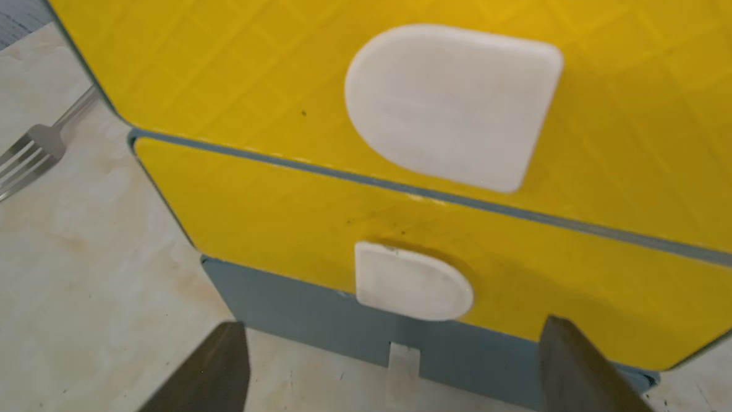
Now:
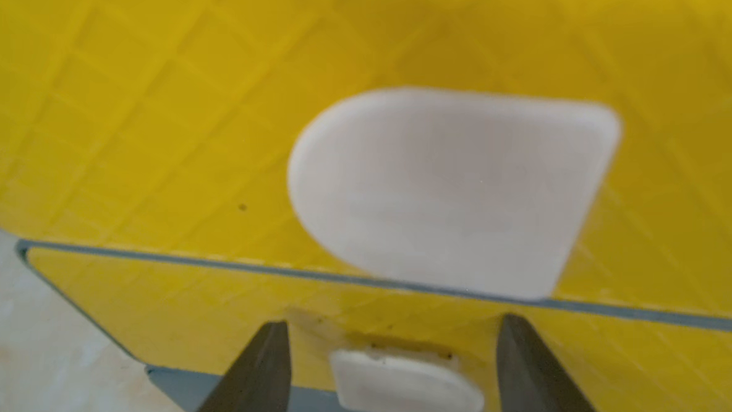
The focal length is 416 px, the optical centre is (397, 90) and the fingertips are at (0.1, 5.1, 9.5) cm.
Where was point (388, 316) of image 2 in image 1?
[402, 222]
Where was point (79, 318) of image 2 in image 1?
[159, 207]
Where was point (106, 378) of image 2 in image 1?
[160, 274]
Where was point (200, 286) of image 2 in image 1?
[260, 182]
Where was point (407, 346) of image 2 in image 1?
[415, 249]
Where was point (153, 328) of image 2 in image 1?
[216, 219]
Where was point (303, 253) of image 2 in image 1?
[343, 156]
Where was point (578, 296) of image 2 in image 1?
[546, 209]
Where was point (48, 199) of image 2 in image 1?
[164, 96]
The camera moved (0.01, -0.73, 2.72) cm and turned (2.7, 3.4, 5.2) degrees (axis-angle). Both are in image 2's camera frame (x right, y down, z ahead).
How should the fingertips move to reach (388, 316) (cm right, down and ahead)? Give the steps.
Match in image 1: (402, 222)
Lens distortion: small
With the camera's turn undone = (402, 222) rotated by (-2.7, -3.4, -5.2) degrees = (390, 244)
Disparity in y = 244 - 316 = -72 px
Pixels from centre = 244 - 90 = 154 px
Depth = (focal length · move down - pixels from centre · move ahead) / disparity = (416 · (-0.73) - 154 · 2.72) / (-72) = (-303.68 - 418.88) / (-72) = -722.56 / (-72) = 10.0 cm
Right of the camera ≈ -0.2 cm
Down from the camera ≈ 5.0 cm
From the fingertips = (right, down, depth) - fingertips = (-0.2, 5.0, 10.0) - (0.1, 5.1, 9.5) = (-0.3, -0.1, 0.5) cm
Between the fingers? yes
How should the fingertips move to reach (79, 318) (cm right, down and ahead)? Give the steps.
Match in image 1: (159, 207)
Lens distortion: small, but non-square pixels can throw off triangulation
Depth by eye ≈ 22.9 cm
Right of the camera ≈ -17.6 cm
Down from the camera ≈ 11.7 cm
From the fingertips = (right, down, depth) - fingertips = (-17.6, 11.7, 22.9) - (0.1, 5.1, 9.5) = (-17.7, 6.6, 13.4) cm
Between the fingers? no
